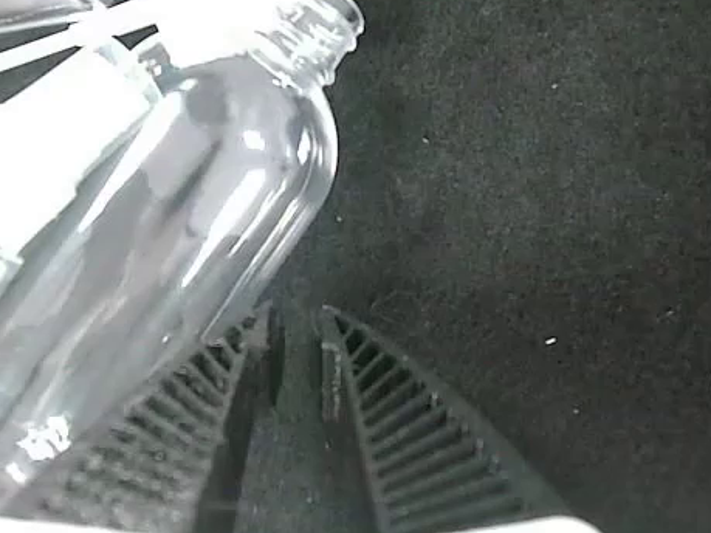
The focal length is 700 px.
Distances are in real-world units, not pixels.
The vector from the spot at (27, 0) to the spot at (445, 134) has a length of 9.4 centimeters.
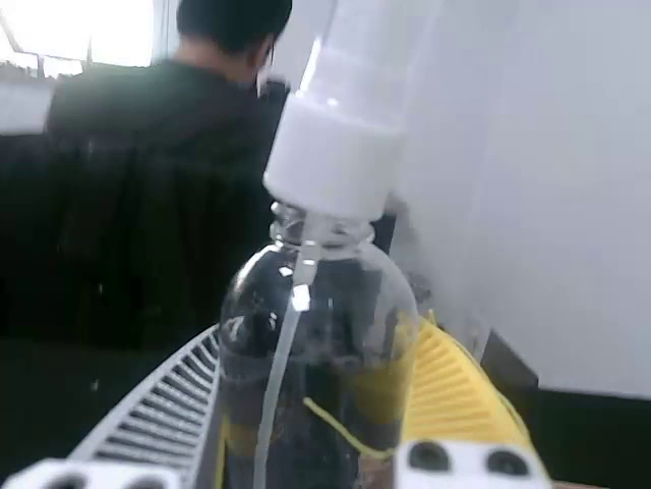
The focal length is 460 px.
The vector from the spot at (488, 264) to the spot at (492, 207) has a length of 16.8 centimeters.
